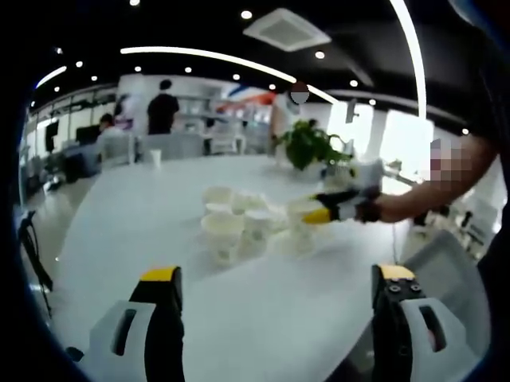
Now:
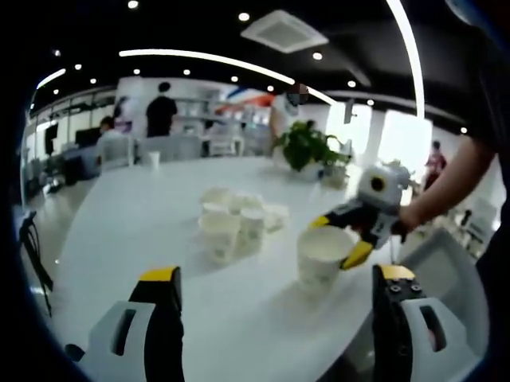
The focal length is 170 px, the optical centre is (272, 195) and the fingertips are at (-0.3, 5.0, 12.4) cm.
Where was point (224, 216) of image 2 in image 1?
[227, 216]
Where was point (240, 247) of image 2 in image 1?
[244, 248]
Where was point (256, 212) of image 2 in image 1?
[260, 212]
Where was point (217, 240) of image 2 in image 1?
[220, 241]
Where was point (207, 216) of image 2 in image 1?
[210, 216]
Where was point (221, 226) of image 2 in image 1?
[225, 226]
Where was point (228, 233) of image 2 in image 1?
[232, 234]
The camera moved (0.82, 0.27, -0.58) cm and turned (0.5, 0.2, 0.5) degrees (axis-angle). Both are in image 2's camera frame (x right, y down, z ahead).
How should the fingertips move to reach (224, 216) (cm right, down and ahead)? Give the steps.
Same point in image 1: (227, 216)
Lens distortion: small
Without the rotation = (227, 216) rotated by (-0.5, -0.2, -0.5) degrees = (227, 218)
Parallax in x = 227 - 224 = 3 px, too small to triangulate
Depth by eye ≈ 31.0 cm
Right of the camera ≈ -9.0 cm
Down from the camera ≈ 4.0 cm
Offset = (right, down, depth) - fingertips = (-9.0, 4.0, 31.0) - (-0.3, 5.0, 12.4) = (-8.7, -1.0, 18.6) cm
Would closing now pinch that exact spot? no
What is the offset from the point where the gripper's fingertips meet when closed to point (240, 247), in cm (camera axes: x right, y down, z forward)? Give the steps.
Same point in image 1: (244, 248)
Lens distortion: small
Without the rotation = (244, 248) rotated by (-0.5, -0.2, -0.5) degrees = (244, 250)
Parallax in x = 244 - 240 = 4 px, too small to triangulate
Depth by eye ≈ 33.3 cm
Right of the camera ≈ -6.6 cm
Down from the camera ≈ 10.7 cm
Offset = (right, down, depth) - fingertips = (-6.6, 10.7, 33.3) - (-0.3, 5.0, 12.4) = (-6.3, 5.7, 20.9) cm
Would closing now pinch that exact spot? no
